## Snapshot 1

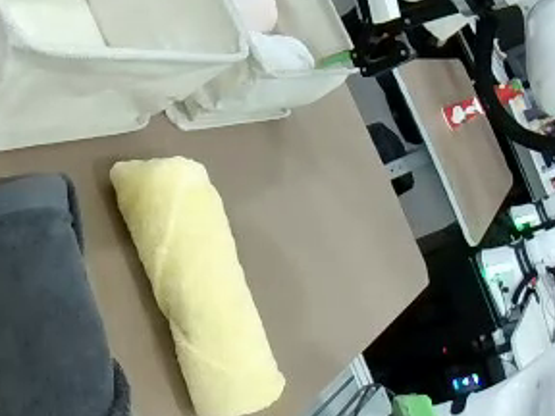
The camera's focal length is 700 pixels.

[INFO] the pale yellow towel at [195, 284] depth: 53.8 cm
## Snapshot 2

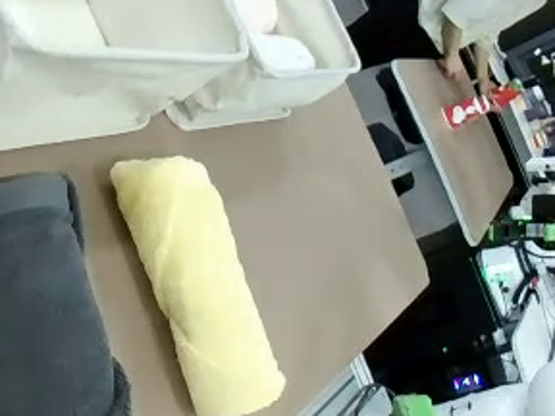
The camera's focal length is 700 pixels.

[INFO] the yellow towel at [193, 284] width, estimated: 7.6 cm
